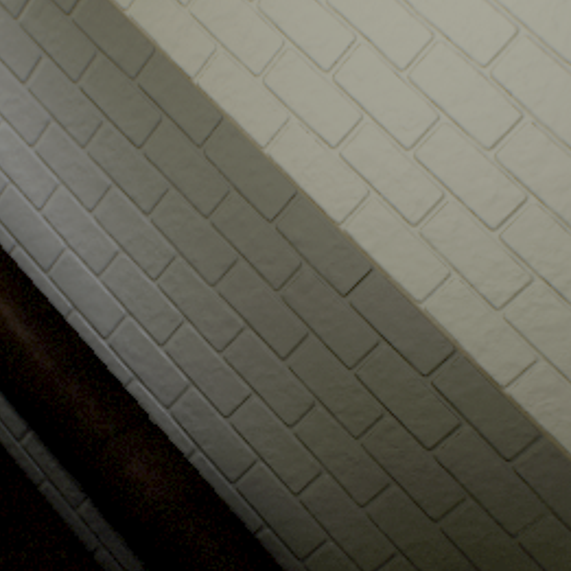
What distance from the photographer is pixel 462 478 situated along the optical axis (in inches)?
60.0

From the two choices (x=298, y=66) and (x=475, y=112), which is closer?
(x=475, y=112)

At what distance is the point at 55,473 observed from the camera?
1800mm

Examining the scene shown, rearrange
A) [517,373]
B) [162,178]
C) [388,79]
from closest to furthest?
1. [517,373]
2. [388,79]
3. [162,178]

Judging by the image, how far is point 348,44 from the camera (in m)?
1.69

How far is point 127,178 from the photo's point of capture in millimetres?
1810

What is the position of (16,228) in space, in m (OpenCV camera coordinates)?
(-0.73, -0.14, 1.89)

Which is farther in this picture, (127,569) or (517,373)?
(127,569)

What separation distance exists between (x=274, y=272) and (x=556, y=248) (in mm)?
585

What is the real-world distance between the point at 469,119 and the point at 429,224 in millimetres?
214

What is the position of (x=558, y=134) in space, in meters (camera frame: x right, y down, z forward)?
(0.52, -0.27, 1.55)

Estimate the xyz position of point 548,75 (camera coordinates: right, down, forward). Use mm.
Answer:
(496, -380, 1572)

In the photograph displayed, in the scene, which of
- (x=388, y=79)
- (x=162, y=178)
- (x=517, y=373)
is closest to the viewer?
(x=517, y=373)

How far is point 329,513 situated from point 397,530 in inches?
6.2

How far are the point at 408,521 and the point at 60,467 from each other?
36.5 inches

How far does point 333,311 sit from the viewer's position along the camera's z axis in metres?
1.64

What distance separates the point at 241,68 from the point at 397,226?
20.3 inches

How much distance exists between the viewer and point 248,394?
167 cm

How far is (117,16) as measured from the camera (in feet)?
6.08

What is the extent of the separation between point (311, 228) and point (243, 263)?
0.18 metres

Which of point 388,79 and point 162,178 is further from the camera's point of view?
point 162,178

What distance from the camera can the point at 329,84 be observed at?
1.69m

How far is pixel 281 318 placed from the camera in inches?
65.7
